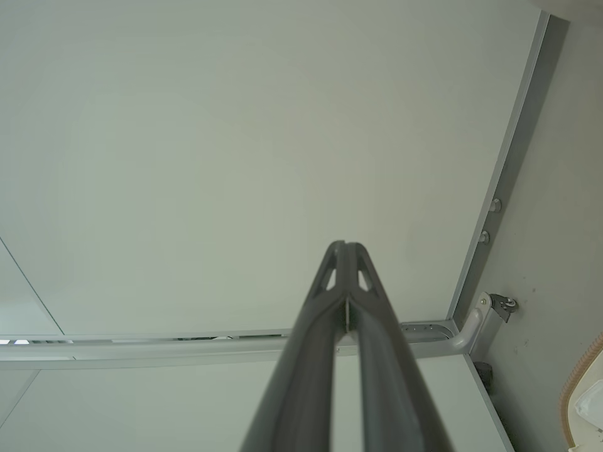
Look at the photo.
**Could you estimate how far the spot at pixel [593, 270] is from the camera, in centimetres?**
Around 47.3 cm.

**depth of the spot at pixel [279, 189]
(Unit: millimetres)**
694 mm from the camera.

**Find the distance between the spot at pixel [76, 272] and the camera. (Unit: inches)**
32.2 in.

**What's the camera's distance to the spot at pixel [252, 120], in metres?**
Looks like 0.617 m.

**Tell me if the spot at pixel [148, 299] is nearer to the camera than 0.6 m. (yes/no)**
No

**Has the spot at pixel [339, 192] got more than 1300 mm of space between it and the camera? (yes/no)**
No

